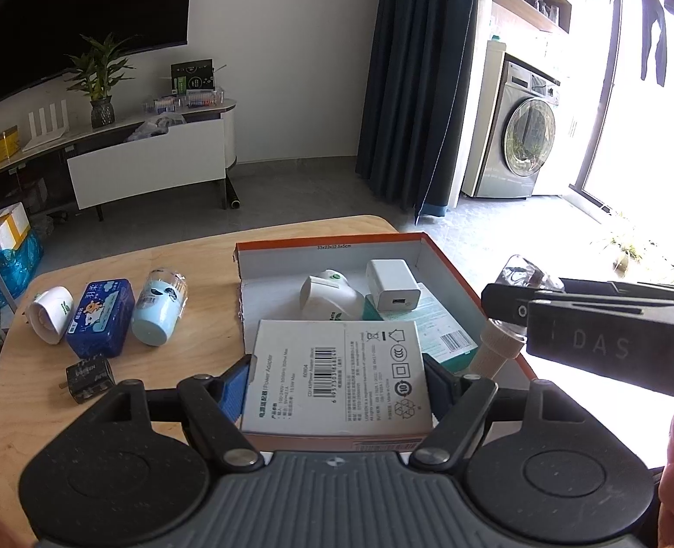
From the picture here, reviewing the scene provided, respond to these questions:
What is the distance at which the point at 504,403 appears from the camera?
8.1cm

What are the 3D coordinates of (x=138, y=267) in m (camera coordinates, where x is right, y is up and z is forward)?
(-0.256, 0.011, 0.365)

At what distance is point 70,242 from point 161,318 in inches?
49.45

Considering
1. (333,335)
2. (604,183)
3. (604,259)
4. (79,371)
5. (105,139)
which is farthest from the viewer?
(604,183)

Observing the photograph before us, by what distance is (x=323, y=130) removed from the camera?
5.228 ft

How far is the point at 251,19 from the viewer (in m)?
1.087

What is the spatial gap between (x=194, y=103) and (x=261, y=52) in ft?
1.405

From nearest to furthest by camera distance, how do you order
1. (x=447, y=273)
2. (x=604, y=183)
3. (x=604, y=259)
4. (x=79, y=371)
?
(x=79, y=371)
(x=447, y=273)
(x=604, y=259)
(x=604, y=183)

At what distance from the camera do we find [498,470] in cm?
5.0

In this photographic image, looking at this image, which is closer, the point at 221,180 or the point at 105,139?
the point at 105,139

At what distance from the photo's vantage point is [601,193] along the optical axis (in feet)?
6.141

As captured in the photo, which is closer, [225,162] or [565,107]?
[225,162]

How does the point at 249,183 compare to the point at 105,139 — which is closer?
the point at 105,139

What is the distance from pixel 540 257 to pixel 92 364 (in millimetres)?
1574

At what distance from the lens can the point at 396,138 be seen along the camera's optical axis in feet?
4.211

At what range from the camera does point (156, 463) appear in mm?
51

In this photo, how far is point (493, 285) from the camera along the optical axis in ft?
0.496

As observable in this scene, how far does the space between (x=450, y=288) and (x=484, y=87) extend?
4.861 feet

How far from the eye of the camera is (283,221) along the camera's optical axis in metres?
1.246

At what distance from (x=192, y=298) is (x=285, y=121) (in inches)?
55.24

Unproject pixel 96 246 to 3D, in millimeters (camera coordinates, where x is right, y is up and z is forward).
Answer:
(-947, 118, 1024)

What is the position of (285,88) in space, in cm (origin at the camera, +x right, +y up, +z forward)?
(-24.6, 89.6, 137.3)

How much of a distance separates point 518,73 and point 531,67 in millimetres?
149
